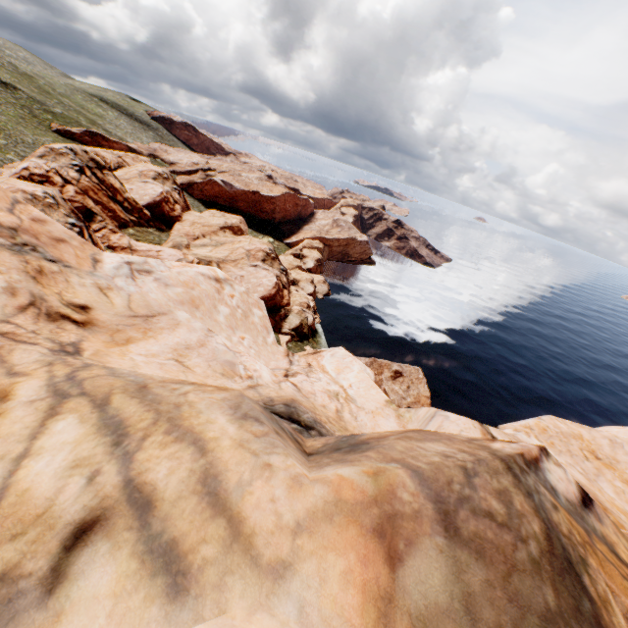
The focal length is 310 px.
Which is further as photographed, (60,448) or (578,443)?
(578,443)

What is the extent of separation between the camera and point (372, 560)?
11.0ft

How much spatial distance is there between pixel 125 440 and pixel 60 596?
5.95 ft

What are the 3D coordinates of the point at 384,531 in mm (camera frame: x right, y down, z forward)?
(815, 2524, 3646)

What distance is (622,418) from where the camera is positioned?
188 ft

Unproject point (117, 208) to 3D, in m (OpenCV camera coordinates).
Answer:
(-27.20, -14.58, 43.41)

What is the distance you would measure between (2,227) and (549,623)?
45.0 feet

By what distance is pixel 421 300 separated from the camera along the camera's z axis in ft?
256

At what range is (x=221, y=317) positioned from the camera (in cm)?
1378

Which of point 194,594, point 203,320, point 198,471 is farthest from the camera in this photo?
point 203,320

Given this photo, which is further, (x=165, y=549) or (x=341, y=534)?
(x=341, y=534)

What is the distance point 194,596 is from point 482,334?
7901 centimetres

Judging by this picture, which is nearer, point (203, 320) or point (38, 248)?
point (38, 248)

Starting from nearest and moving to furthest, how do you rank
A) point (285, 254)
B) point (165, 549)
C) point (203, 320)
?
point (165, 549), point (203, 320), point (285, 254)

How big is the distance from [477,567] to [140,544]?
3.61 metres

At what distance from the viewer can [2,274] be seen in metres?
7.95

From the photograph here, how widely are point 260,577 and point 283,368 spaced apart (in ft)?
36.4

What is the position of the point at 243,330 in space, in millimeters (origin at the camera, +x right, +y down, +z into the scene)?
(-3271, 755, 14641)

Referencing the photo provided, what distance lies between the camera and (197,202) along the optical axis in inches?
2726

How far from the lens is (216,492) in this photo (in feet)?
12.4

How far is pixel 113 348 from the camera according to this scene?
812 centimetres

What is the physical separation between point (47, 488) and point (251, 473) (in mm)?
2322

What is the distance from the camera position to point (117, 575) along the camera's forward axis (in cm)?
294
